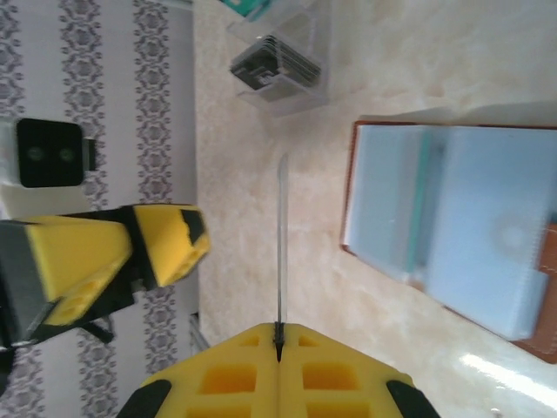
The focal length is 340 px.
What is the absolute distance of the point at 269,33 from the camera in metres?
0.272

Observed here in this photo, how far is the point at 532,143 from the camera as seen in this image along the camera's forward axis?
146mm

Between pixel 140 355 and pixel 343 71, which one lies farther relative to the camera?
pixel 140 355

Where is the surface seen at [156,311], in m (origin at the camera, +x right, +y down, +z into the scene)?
(-0.280, 0.225, 0.779)

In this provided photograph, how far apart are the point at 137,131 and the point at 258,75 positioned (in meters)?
0.495

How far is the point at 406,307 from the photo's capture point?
23.0 centimetres

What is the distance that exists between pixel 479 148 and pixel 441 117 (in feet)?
0.138

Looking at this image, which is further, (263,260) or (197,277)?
(197,277)

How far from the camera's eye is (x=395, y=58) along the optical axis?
22.9 centimetres

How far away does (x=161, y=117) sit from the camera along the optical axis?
0.754 meters

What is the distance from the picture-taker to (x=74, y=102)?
0.675 meters

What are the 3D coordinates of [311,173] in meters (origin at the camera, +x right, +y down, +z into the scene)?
(0.031, -0.037, 0.327)

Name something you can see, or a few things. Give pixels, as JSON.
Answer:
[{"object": "clear box", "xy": [282, 70]}]

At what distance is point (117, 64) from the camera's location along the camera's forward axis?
2.317ft

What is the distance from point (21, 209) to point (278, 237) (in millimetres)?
246

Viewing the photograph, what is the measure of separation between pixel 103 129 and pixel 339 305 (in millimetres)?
634

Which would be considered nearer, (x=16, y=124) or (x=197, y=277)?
(x=16, y=124)

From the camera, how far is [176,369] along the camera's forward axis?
67 millimetres
